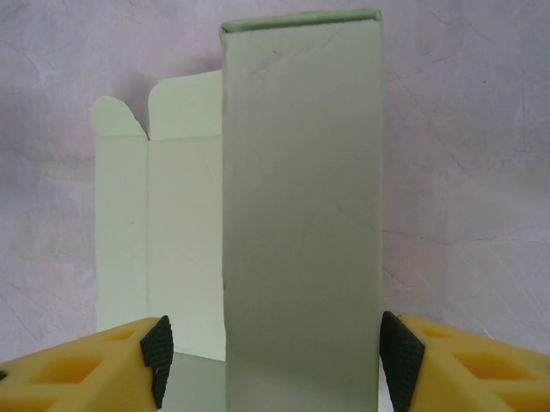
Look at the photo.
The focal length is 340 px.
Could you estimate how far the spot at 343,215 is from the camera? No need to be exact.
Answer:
Maybe 8 centimeters.
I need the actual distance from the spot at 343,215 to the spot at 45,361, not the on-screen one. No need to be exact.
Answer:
7 centimeters
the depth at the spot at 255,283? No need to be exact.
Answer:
It's about 9 centimeters away.
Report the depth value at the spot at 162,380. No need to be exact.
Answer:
About 9 centimeters from the camera.
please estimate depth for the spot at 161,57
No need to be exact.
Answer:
Looks like 22 centimeters.
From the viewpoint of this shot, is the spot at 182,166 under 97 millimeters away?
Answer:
no
